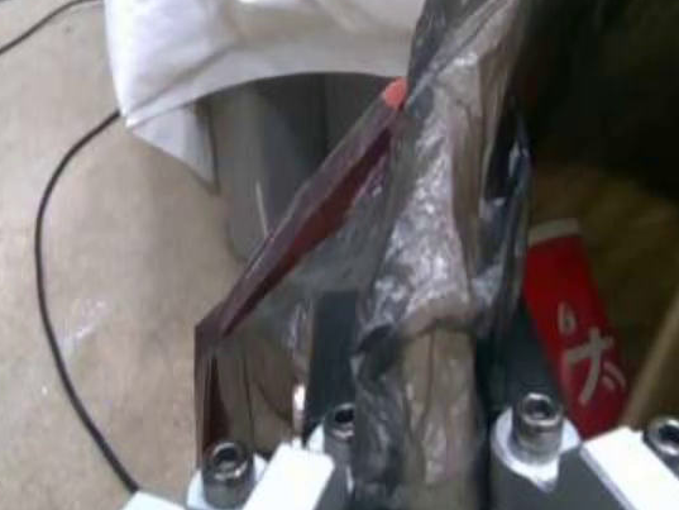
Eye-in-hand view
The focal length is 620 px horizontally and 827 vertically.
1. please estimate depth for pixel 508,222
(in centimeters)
Depth: 12.1 cm.
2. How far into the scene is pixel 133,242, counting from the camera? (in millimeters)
Looks like 718 mm.
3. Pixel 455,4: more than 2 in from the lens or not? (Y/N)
Y
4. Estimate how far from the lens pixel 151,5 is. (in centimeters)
Looks like 42.5 cm.
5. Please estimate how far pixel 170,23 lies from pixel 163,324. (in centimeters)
It comes to 27.5 cm.
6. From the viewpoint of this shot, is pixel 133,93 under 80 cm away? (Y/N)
Y
